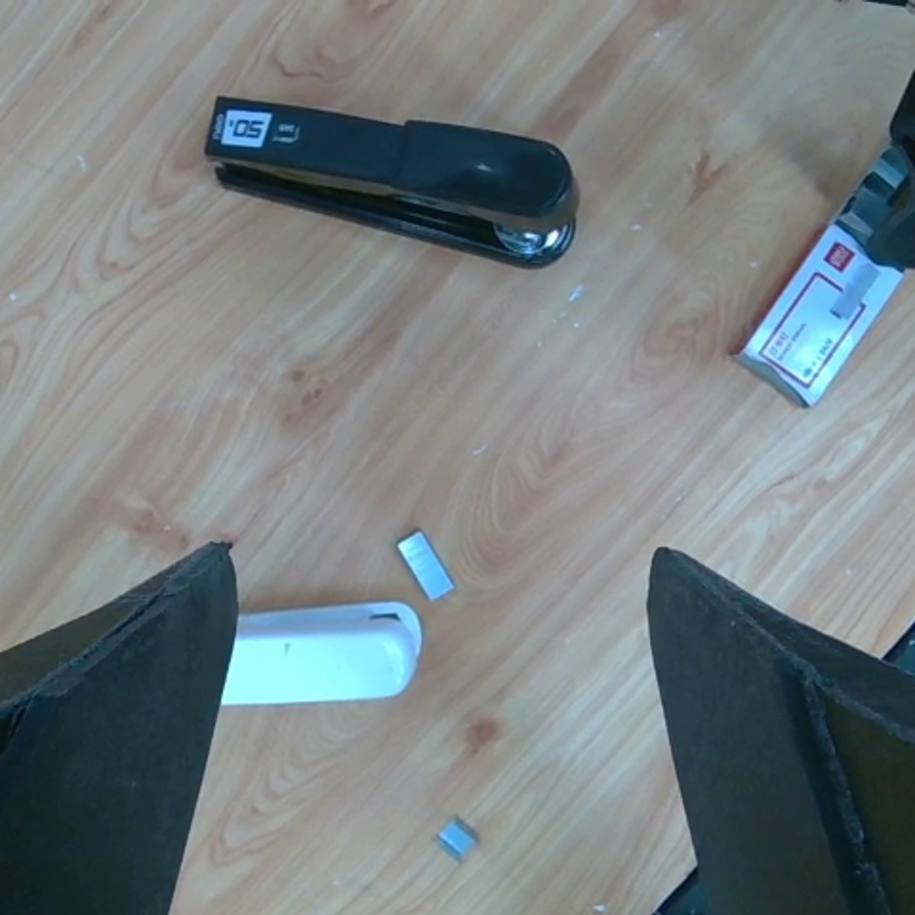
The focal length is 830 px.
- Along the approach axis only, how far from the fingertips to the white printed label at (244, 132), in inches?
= 8.5
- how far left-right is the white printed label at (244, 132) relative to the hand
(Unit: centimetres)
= 7.7 left
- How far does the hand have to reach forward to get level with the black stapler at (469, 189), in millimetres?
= 179
